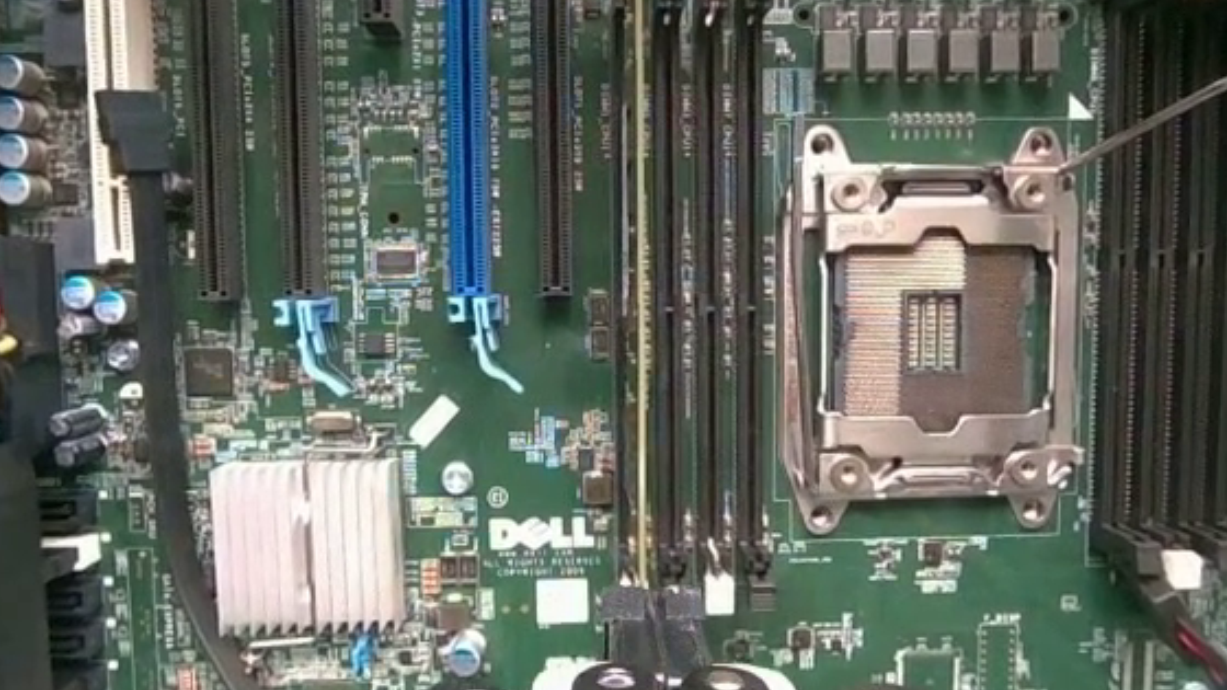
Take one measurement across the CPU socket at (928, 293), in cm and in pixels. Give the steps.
Actual size ≈ 8.4 cm
Edges: (927, 166), (931, 497)
Apparent size = sqrt((931 - 927)^2 + (497 - 166)^2) = 331 px
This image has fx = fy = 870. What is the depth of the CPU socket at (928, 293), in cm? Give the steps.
Distance from the camera = focal length * actual size / apparent size = 870 * 8.4 / 331 = 22.1 cm
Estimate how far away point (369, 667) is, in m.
0.223
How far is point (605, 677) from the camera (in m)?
0.111
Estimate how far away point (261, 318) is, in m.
0.217
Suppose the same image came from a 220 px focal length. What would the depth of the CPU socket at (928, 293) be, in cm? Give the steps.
Distance from the camera = focal length * actual size / apparent size = 220 * 8.4 / 331 = 5.6 cm
